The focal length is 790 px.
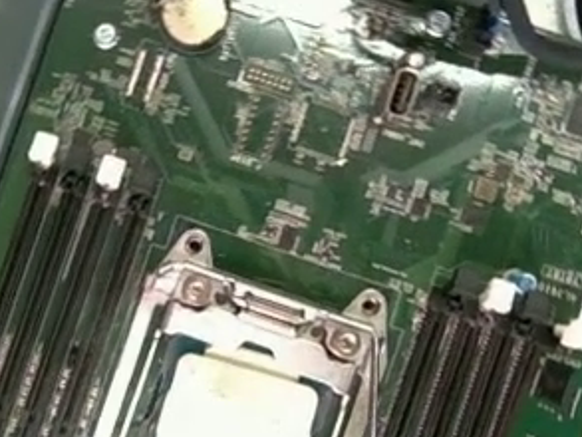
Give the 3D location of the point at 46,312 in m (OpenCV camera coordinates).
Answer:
(-0.073, 0.029, 0.230)

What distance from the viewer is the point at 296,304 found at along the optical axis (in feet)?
0.773

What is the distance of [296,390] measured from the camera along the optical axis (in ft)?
0.761

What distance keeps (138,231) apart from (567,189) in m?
0.129

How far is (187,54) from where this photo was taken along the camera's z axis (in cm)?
23.9

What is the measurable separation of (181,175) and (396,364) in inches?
3.36

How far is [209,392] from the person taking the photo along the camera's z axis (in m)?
0.229

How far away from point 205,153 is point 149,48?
37 mm

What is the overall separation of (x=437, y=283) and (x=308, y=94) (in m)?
0.069

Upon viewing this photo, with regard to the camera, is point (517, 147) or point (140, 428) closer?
point (140, 428)

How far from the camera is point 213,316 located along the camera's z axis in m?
0.231

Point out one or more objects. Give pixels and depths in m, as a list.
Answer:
- green board (318, 112): 0.244 m
- thin silver cpu cover (263, 312): 0.234 m

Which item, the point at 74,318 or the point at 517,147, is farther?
the point at 517,147

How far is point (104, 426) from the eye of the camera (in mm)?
231

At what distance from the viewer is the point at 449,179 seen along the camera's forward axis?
9.78 inches

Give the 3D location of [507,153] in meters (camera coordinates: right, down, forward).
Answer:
(0.064, -0.019, 0.251)

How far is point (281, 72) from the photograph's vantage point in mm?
243
